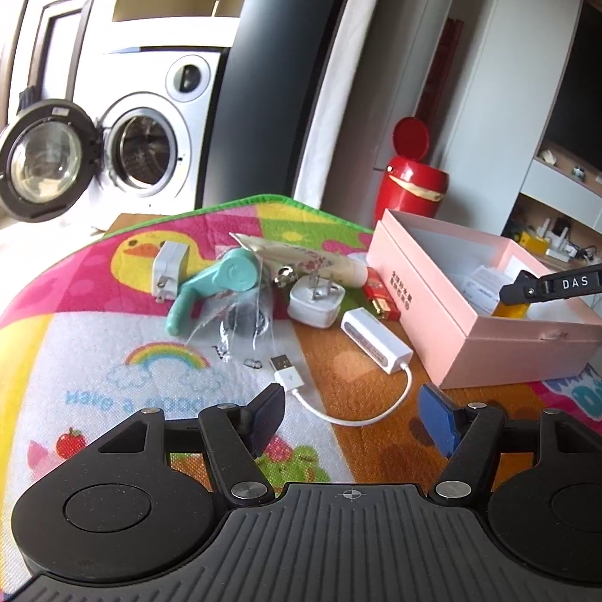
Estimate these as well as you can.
the white wall plug camera depth ... 26.8 cm
the bright cartoon play mat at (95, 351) or the white USB adapter in front ... The bright cartoon play mat
the soft cosmetic tube at (303, 260) / the open pink box at (498, 351) distance ... 17.0 cm
the white wall plug real width ... 4.1 cm
